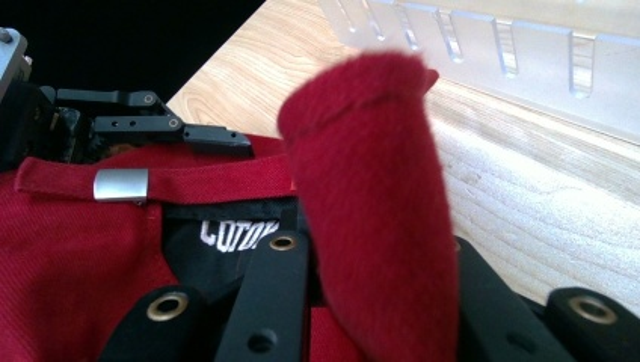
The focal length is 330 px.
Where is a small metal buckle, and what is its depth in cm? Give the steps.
Location: (121, 184)
Endpoints: (121, 169), (121, 201)
Span in the image = 201 - 169 = 32 px
Real span ≈ 1.4 cm
Distance from the camera = focal length * real span / span in the image = 330 * 1.4 / 32 = 14.4 cm
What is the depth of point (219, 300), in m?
0.067
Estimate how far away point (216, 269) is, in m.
0.147
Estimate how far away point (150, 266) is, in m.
0.138
